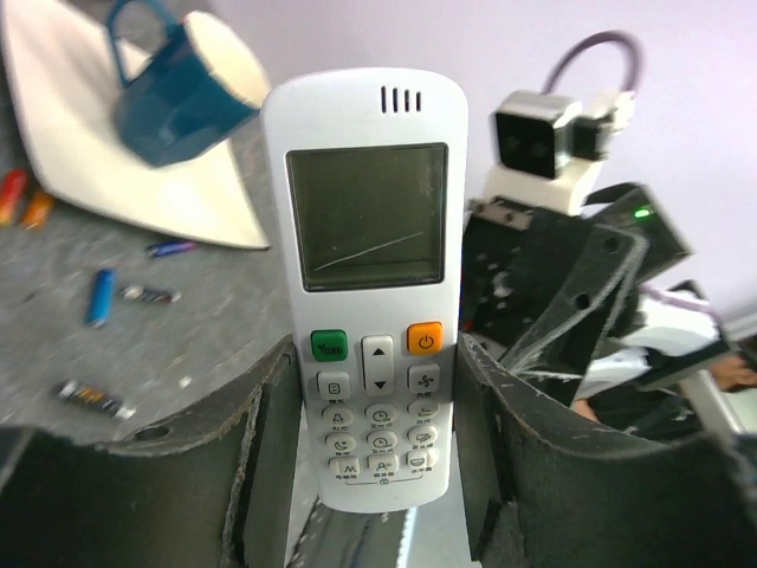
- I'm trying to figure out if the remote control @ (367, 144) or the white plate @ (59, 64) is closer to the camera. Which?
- It's the remote control.
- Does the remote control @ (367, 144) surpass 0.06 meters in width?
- no
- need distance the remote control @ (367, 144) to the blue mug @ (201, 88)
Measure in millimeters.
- It's about 289 millimeters.
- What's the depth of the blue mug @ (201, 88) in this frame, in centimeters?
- 33.7 centimeters or so.
